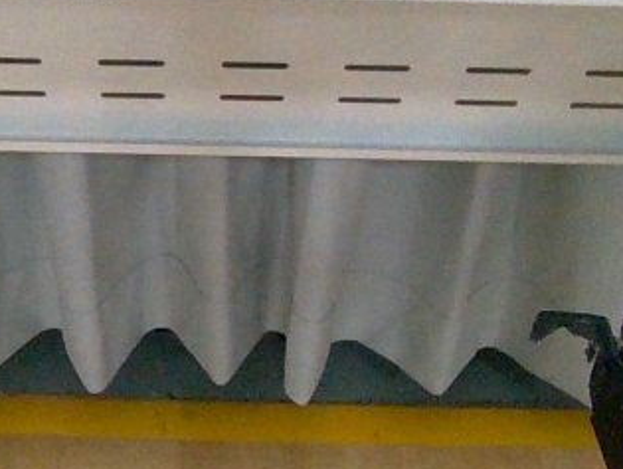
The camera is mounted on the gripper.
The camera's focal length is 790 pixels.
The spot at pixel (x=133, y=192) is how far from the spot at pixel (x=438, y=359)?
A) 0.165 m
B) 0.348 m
B
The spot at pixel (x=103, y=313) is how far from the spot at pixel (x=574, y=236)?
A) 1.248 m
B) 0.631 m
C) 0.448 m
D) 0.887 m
C
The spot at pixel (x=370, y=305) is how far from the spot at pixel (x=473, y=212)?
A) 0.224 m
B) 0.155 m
B
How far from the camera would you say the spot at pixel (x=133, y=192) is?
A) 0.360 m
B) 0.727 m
B
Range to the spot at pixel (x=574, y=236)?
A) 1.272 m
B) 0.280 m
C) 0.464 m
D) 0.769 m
D
